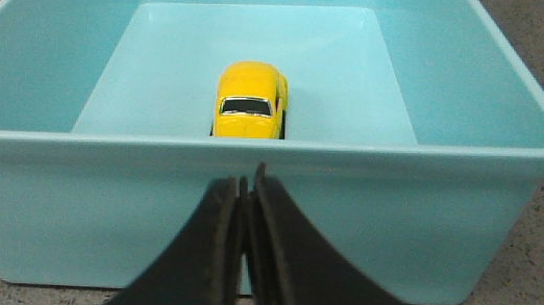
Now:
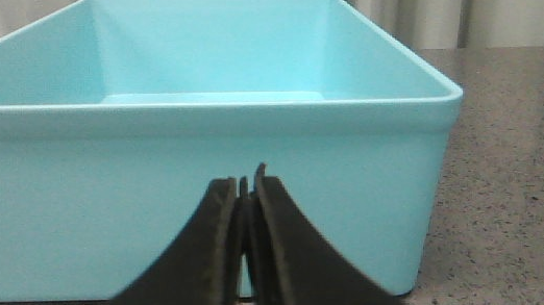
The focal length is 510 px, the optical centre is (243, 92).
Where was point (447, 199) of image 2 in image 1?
hidden
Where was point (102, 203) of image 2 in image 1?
[143, 220]
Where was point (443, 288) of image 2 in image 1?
[497, 297]
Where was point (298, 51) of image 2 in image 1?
out of view
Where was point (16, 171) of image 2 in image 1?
[49, 189]
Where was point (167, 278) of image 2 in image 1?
on the gripper
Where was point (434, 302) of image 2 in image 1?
out of view
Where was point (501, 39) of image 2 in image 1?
out of view
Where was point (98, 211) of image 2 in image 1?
[139, 226]
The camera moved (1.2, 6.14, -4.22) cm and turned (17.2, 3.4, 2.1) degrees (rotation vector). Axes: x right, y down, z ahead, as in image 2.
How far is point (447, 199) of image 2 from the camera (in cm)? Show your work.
Match in image 1: hidden, so can't triangulate
Depth by eye ≈ 32.2 cm
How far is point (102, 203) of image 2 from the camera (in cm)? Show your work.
Match in image 1: (143, 220)
Lens distortion: small
Corrected for the turn = (143, 220) rotated by (-17.2, -3.4, -2.1) degrees = (103, 410)
Disparity in y = 410 - 203 = 207 px
Pixels from centre = 410 - 92 = 318 px
Depth = (focal length × move down - pixels from centre × move ahead) / disparity = (510 × 6.14 - 318 × (-4.22)) / 207 = (3131.4 - (-1341.96)) / 207 = 4473.36 / 207 = 21.6 cm
